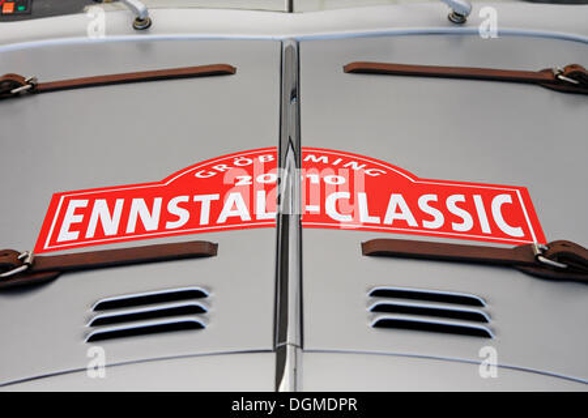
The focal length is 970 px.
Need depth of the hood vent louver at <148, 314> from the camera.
About 93.5cm.

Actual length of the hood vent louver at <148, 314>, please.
About 11.5cm.

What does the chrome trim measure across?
About 2.4cm.

